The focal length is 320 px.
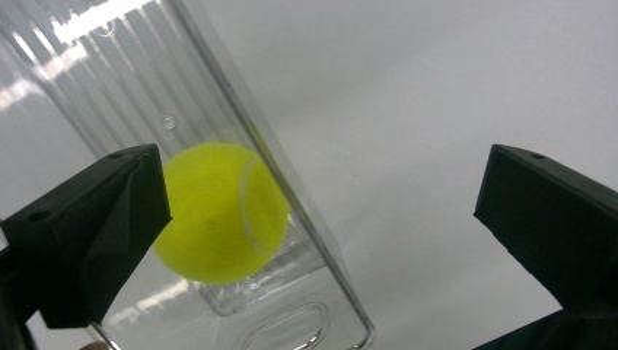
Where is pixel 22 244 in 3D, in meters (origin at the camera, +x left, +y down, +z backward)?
(0.048, 0.012, -0.053)

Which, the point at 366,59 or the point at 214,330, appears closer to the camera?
the point at 366,59

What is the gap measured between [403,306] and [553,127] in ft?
0.503

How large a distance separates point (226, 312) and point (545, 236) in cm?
19.4

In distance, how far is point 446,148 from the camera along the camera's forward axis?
0.640 ft

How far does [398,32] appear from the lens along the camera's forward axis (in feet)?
0.573

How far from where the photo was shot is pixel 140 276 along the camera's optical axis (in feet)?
0.655

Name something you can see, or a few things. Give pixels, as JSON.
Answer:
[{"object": "bin wall", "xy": [292, 219]}]

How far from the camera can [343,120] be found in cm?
18.5

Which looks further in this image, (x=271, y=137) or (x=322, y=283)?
(x=322, y=283)

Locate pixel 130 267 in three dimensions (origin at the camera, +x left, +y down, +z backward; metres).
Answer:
(0.041, 0.021, -0.073)

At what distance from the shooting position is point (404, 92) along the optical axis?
0.603 feet

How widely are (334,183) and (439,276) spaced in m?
0.103

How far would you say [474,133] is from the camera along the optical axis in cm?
19.4

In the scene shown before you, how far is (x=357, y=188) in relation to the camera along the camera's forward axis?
7.76 inches

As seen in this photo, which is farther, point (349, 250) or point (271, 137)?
point (349, 250)

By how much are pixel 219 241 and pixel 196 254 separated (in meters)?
0.012

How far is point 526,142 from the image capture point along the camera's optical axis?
19.8cm
